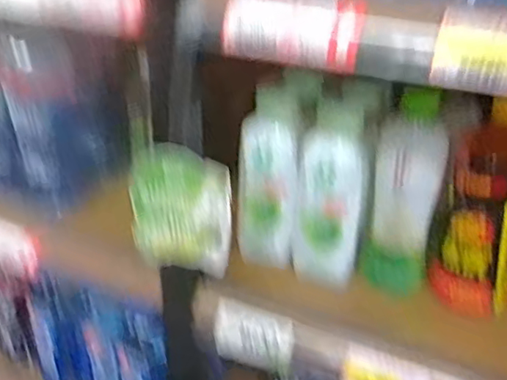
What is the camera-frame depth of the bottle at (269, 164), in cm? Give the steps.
Edge pixels: (276, 82), (259, 263)
True size parallel to the image plane ≈ 17.1 cm
Size in the image = √((276 − 259)² + (263 − 82)²) = 182 px
Focal length ≈ 580 px
Depth = focal length × true size ÷ size in the image = 580 × 17.1 ÷ 182 = 54.5 cm
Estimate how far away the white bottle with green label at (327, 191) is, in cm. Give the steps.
Edge pixels: (341, 99), (323, 283)
True size parallel to the image plane ≈ 16.4 cm
Size in the image = √((341 − 323)² + (283 − 99)²) = 185 px
Depth = focal length × true size ÷ size in the image = 580 × 16.4 ÷ 185 = 51.4 cm
